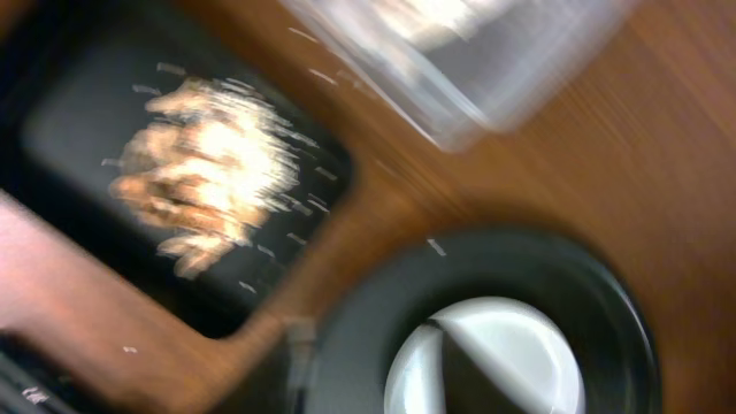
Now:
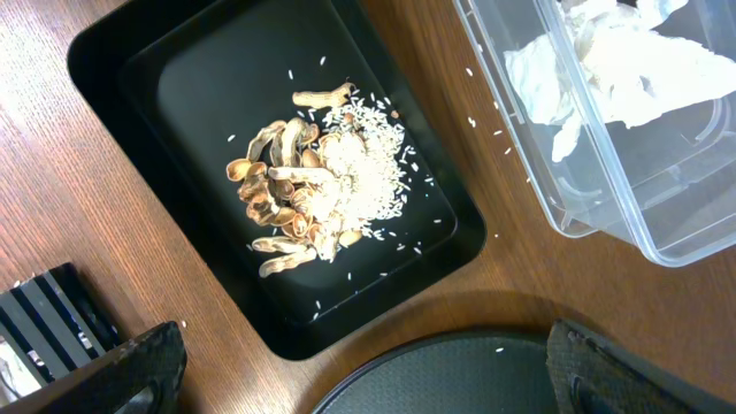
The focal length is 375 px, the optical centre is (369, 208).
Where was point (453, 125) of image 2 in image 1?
[310, 86]
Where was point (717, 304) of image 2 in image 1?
[612, 163]
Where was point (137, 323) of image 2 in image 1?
[87, 365]
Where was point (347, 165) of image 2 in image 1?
[228, 151]
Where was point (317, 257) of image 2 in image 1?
[232, 244]
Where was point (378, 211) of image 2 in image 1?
[272, 183]
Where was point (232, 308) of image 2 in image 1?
[172, 319]
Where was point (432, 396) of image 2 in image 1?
[388, 338]
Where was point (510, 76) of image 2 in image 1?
[337, 26]
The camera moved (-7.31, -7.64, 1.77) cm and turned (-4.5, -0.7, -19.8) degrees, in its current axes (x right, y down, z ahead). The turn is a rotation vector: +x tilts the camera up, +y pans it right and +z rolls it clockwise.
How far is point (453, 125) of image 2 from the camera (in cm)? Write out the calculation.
Match in image 1: (310, 86)
Lens distortion: small
Without the rotation = (310, 86) rotated by (4.5, 0.7, 19.8) degrees = (364, 41)
Shift in x = 364 - 453 = -89 px
Pixels from centre = 364 - 369 = -5 px
Depth = (focal length * move right - pixels from centre * move ahead) / shift = (375 * (-7.31) - (-5) * 1.77) / (-89) = (-2741.25 - (-8.85)) / (-89) = -2732.4 / (-89) = 30.7 cm
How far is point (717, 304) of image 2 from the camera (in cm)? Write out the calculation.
Match in image 1: (612, 163)
Lens distortion: small
Without the rotation = (612, 163) rotated by (4.5, 0.7, 19.8) degrees = (625, 220)
Shift in x = 625 - 717 = -92 px
Pixels from centre = 625 - 369 = 256 px
Depth = (focal length * move right - pixels from centre * move ahead) / shift = (375 * (-7.31) - 256 * 1.77) / (-92) = (-2741.25 - 453.12) / (-92) = -3194.37 / (-92) = 34.7 cm
